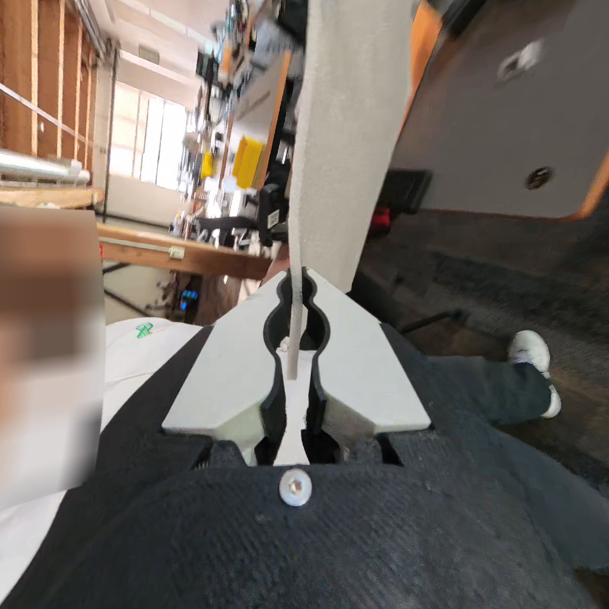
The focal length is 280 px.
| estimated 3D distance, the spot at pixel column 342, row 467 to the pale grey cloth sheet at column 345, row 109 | 156 millimeters |
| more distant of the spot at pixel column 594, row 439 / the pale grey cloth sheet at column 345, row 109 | the spot at pixel column 594, row 439 |
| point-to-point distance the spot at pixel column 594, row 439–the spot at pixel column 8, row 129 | 6914 millimeters |
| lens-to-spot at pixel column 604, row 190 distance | 903 millimeters |
